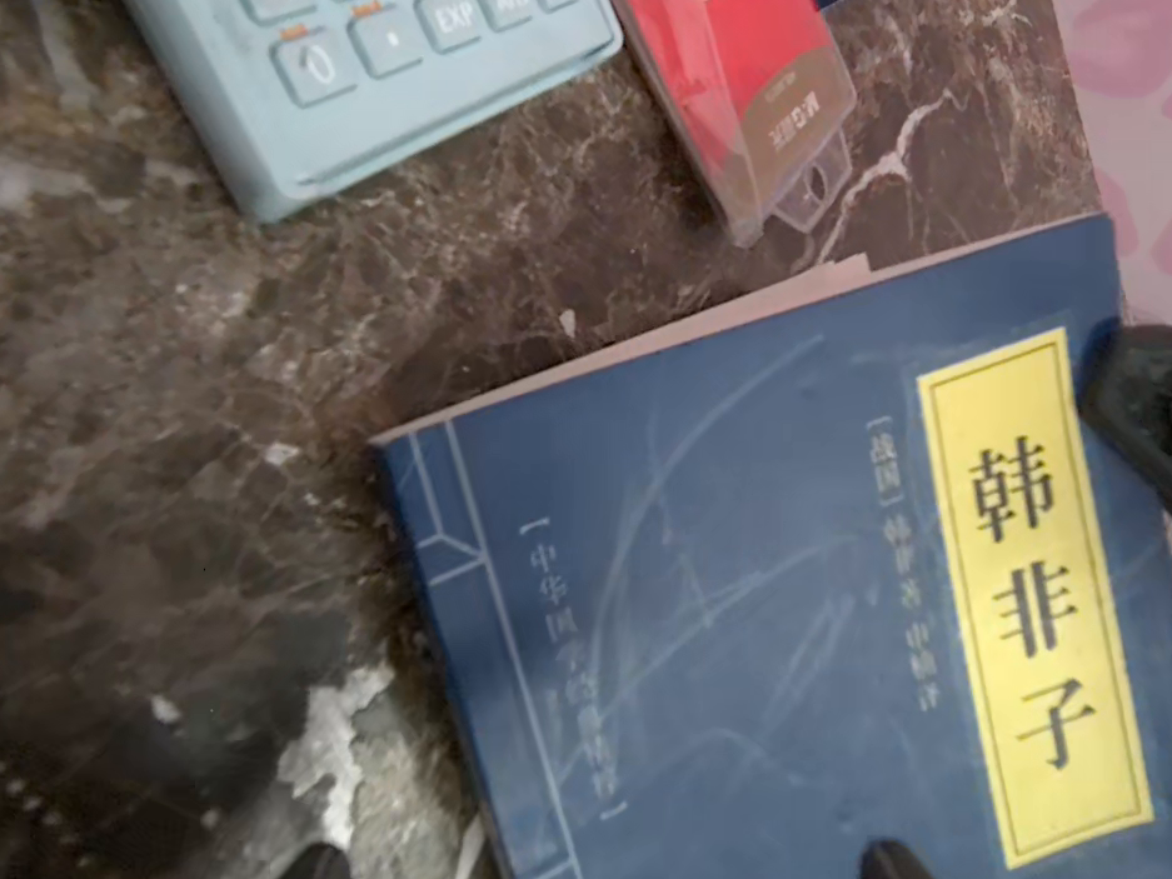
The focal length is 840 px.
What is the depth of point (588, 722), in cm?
13.2
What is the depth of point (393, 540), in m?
0.13
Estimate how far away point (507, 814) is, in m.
0.13
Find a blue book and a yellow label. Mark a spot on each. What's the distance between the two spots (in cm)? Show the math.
Blue book: at (793, 569), depth ≈ 13.9 cm
Yellow label: at (1010, 469), depth ≈ 14.7 cm
Gap in the image plane ≈ 4.3 cm
Depth gap = 14.7 - 13.9 = 0.8 cm
Distance = √(gap in the image plane² + depth gap²) = √(4.3² + 0.8²) = 4.4 cm
